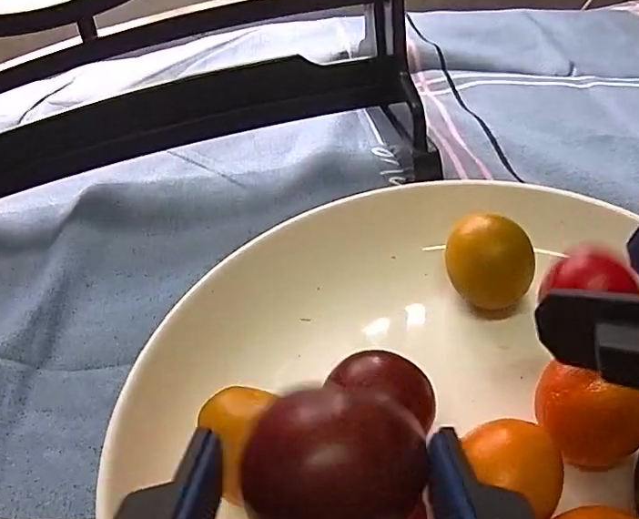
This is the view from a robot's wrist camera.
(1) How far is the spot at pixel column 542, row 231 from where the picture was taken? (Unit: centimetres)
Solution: 23.7 centimetres
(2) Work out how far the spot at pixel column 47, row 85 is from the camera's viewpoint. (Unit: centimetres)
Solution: 49.1 centimetres
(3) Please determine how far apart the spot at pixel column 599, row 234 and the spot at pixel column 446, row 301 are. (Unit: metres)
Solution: 0.077 metres
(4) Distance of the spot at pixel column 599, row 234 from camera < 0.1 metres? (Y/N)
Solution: N
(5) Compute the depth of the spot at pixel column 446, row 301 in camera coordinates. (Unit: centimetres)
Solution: 23.1 centimetres
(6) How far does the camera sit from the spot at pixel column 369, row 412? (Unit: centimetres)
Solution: 9.8 centimetres
